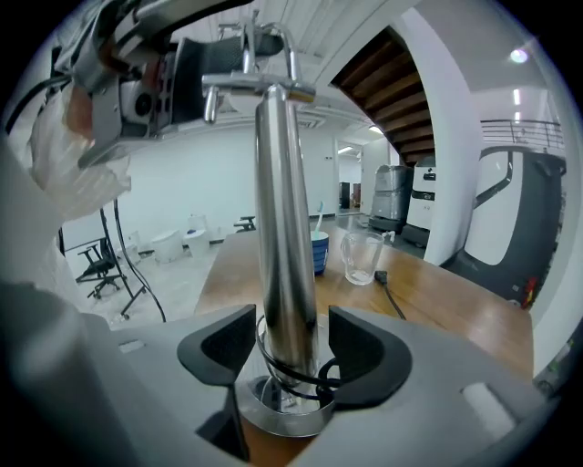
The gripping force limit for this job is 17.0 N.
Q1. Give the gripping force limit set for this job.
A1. 17.0 N

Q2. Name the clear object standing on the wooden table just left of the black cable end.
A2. It is a clear glass mug with a handle.

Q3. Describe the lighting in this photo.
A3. Bright indoor lighting

Q4. Between the blue cup at pixel (319, 251) and the point at (224, 189), how far is it? Tell me briefly.
A4. Roughly 9.1 ft in a straight line.

Q5. Hey, which is nearer the camera, the blue cup at pixel (319, 251) or the point at (384, 146)? Answer in a sentence.
A5. The blue cup at pixel (319, 251) sits closer.

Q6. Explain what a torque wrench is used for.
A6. A torque wrench is used to tighten a fastener to a specific torque.

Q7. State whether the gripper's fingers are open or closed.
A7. Open, with a gap between the fingers

Q8. Kindly provide the distance between the point at (177, 219) and the point at (375, 219). Tell me briefly.
A8. Best guess: 12.3 ft.

Q9. Determine whether the point at (177, 219) is positioned farther from the camera than the point at (229, 255). (Y/N)
A9. Y

